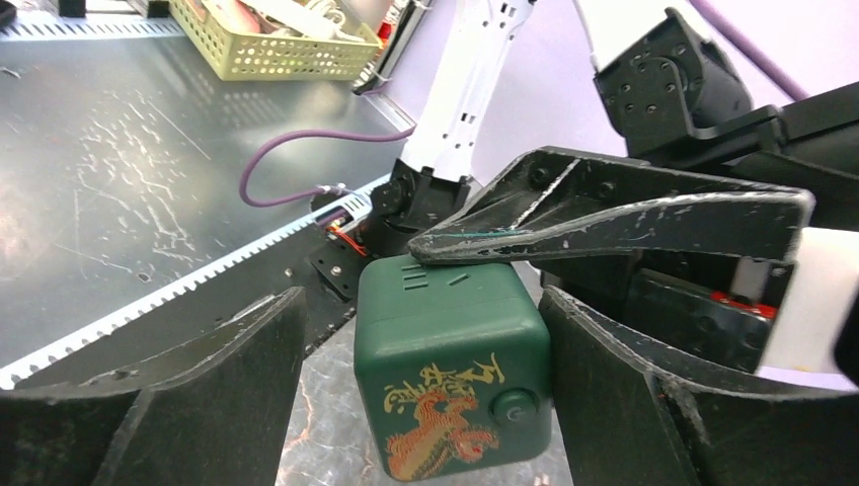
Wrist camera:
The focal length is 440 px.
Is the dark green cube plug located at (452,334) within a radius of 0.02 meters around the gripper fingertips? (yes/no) no
